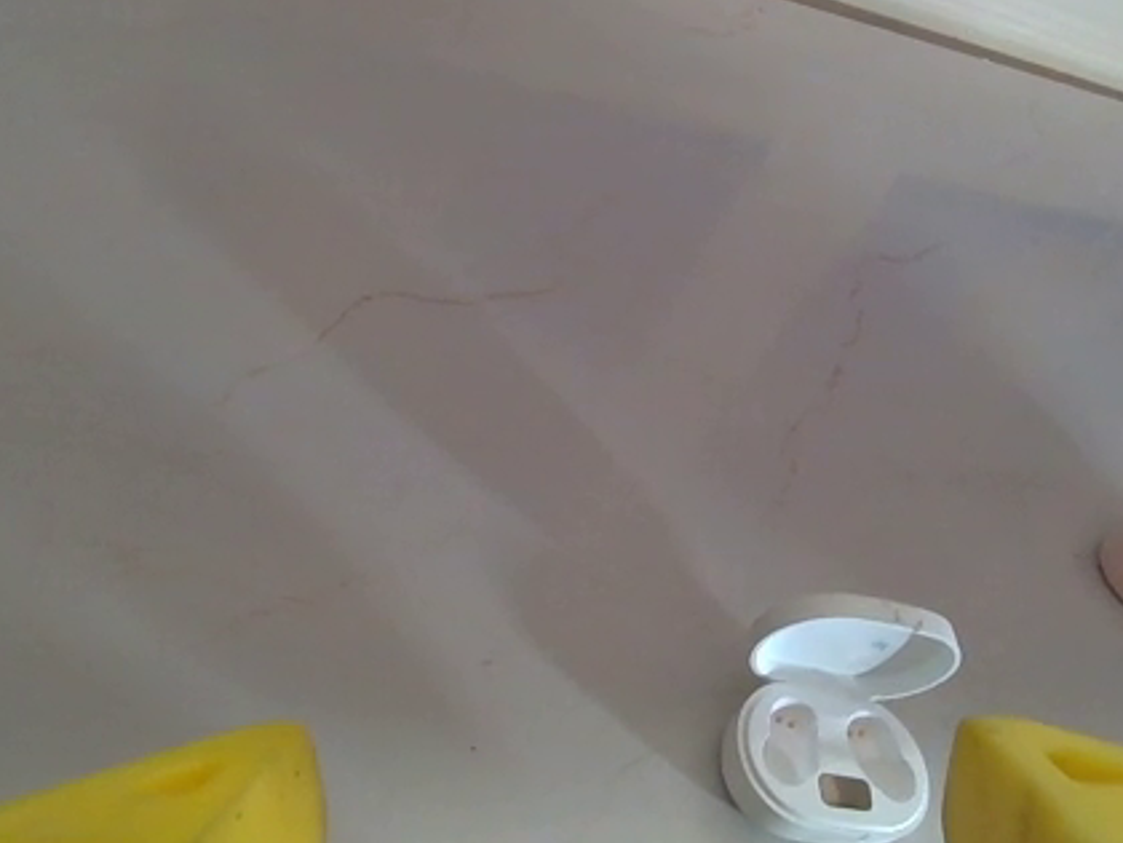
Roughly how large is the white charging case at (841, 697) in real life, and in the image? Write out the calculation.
Physical span ~ 6.3 cm
Opposite edges: (810, 841), (864, 598)
Apparent span = sqrt((864 - 810)**2 + (841 - 598)**2) = 249 px
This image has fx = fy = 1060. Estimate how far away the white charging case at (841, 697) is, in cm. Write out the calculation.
Distance from the camera = focal length * physical span / apparent span = 1060 * 6.3 / 249 = 26.8 cm
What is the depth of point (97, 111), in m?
0.344
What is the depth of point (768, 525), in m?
0.350
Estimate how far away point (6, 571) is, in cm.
24.0
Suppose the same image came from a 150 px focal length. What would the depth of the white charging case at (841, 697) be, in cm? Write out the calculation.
Distance from the camera = focal length * physical span / apparent span = 150 * 6.3 / 249 = 3.8 cm
